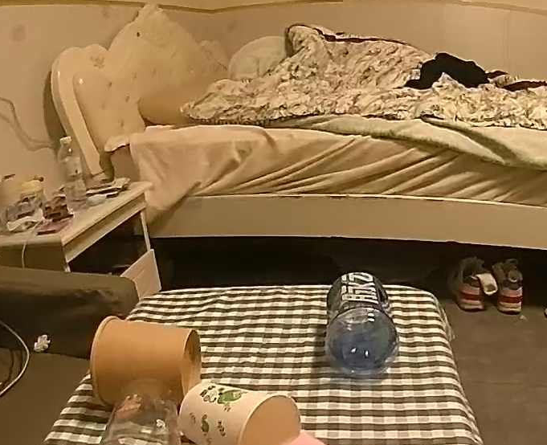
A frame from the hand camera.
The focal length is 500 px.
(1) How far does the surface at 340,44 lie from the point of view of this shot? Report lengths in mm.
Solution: It's about 2090 millimeters away.
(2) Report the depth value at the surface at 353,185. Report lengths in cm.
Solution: 150.8 centimeters, roughly.
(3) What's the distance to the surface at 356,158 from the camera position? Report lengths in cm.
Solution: It's about 148.5 centimeters away.
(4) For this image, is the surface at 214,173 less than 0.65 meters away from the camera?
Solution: nope
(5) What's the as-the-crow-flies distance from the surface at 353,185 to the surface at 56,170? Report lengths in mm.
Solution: About 1033 millimeters, straight-line.
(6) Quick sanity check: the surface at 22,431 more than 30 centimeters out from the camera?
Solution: yep
